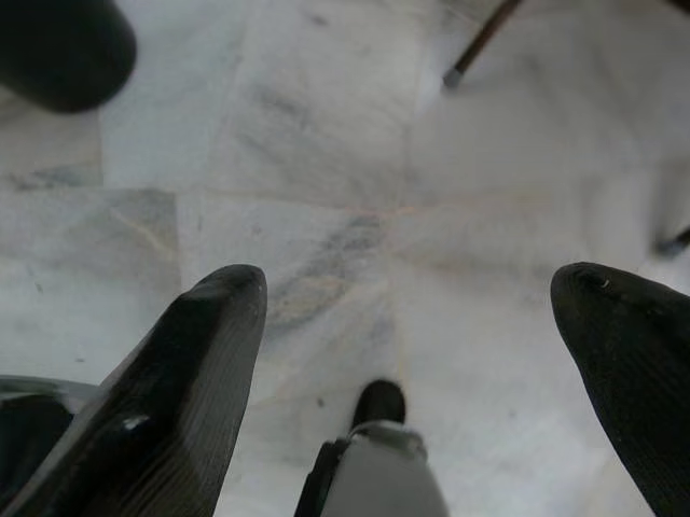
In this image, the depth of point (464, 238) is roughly 647 mm.
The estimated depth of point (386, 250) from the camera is 653 mm.
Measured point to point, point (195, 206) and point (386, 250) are 310 mm apart.
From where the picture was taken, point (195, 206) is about 694 mm away.
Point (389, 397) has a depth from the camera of 611 mm.
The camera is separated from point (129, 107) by 775 mm.
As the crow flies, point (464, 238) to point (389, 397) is 254 mm.
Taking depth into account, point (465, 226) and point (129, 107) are 617 mm apart.
